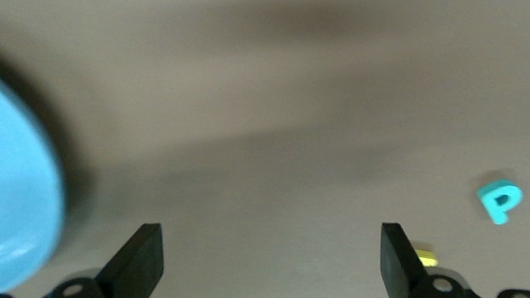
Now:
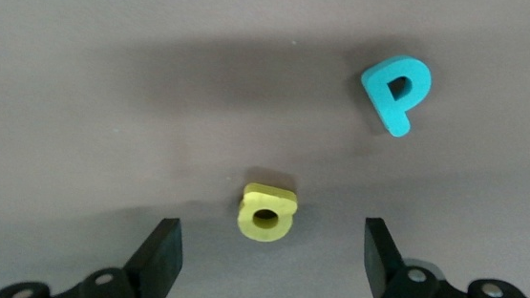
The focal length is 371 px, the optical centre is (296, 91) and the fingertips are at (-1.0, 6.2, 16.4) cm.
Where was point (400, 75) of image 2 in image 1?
[503, 194]
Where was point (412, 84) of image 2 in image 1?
[510, 198]
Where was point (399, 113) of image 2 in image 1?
[500, 212]
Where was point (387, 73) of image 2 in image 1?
[495, 193]
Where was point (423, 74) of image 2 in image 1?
[517, 193]
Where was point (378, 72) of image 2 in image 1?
[489, 192]
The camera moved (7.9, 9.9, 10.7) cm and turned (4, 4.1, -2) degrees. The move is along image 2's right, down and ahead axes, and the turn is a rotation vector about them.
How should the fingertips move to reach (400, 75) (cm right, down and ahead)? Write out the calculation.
In image 1: (503, 194)
Lens distortion: small
With the camera's turn undone = (503, 194) rotated by (-4, -4.1, 2) degrees = (470, 225)
Parallax in y = 225 - 75 = 150 px
Pixels from centre = 225 - 91 = 134 px
Depth = (focal length · move down - pixels from centre · move ahead) / parallax = (371 · 9.9 - 134 · 10.7) / 150 = (3672.9 - 1433.8) / 150 = 2239.1 / 150 = 14.9 cm
Right of the camera = (x - centre x) · depth / focal length = (400 - 296) · 14.9 / 371 = 4.2 cm
Down from the camera = (y - centre y) · depth / focal length = (75 - 91) · 14.9 / 371 = -0.6 cm
From the fingertips = (right, down, depth) - fingertips = (4.2, -0.6, 14.9) - (-1.0, 6.2, 16.4) = (5.2, -6.8, -1.5) cm
Is that point where the fingertips would close? no
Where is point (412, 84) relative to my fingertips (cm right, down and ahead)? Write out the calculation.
In image 1: (510, 198)
Lens distortion: small
With the camera's turn undone = (510, 198) rotated by (-4, -4.1, 2) degrees = (476, 229)
Parallax in y = 229 - 84 = 145 px
Pixels from centre = 229 - 91 = 138 px
Depth = (focal length · move down - pixels from centre · move ahead) / parallax = (371 · 9.9 - 138 · 10.7) / 145 = (3672.9 - 1476.6) / 145 = 2196.3 / 145 = 15.1 cm
Right of the camera = (x - centre x) · depth / focal length = (412 - 296) · 15.1 / 371 = 4.7 cm
Down from the camera = (y - centre y) · depth / focal length = (84 - 91) · 15.1 / 371 = -0.3 cm
From the fingertips = (right, down, depth) - fingertips = (4.7, -0.3, 15.1) - (-1.0, 6.2, 16.4) = (5.7, -6.5, -1.3) cm
Is that point where the fingertips would close? no
